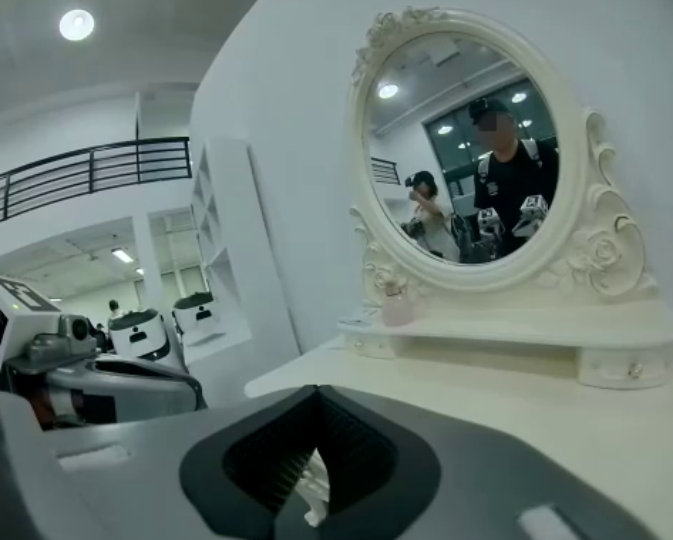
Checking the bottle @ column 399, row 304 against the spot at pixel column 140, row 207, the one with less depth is the bottle @ column 399, row 304.
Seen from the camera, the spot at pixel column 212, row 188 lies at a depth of 102.5 centimeters.
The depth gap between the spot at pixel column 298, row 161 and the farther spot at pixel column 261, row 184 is 30.7 centimeters.
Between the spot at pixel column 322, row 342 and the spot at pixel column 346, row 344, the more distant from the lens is the spot at pixel column 322, row 342.
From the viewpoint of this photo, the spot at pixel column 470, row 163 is 40.5 centimeters away.
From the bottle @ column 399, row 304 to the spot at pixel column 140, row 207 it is 349.0 centimeters.
